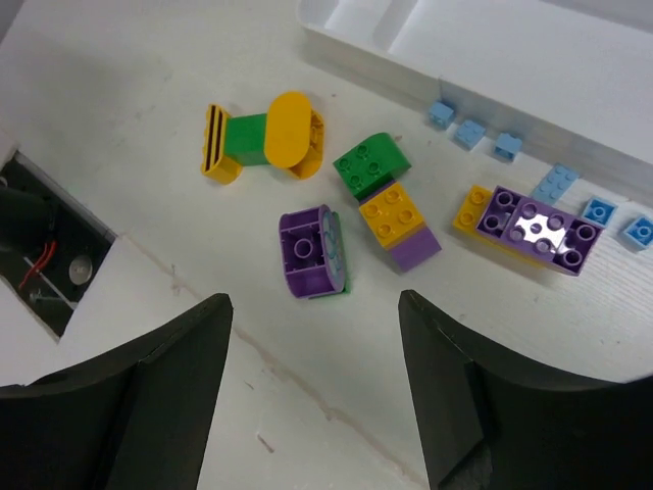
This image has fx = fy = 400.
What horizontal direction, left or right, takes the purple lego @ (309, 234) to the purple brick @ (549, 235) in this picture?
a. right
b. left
a. right
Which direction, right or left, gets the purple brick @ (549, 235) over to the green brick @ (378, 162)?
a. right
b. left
b. left
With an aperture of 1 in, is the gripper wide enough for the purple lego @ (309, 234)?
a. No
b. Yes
a. No
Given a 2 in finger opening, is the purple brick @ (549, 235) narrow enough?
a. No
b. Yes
b. Yes
